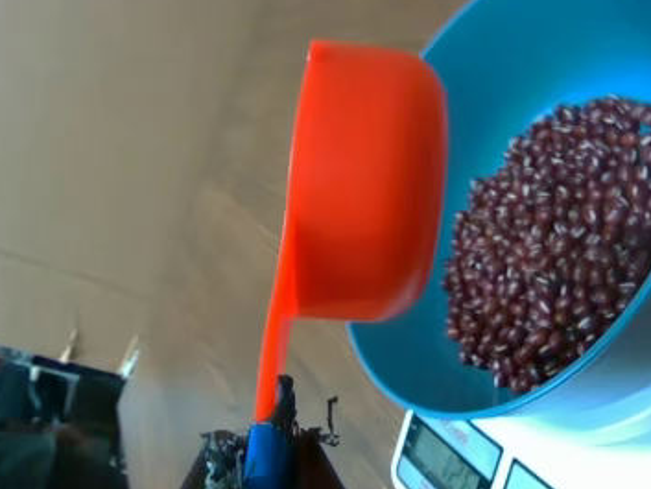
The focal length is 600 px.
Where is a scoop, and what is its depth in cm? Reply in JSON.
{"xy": [366, 185], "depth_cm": 11.3}
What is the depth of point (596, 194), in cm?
23.0
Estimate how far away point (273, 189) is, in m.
0.682
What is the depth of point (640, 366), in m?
0.171
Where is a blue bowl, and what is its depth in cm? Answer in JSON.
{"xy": [587, 28], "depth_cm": 22.9}
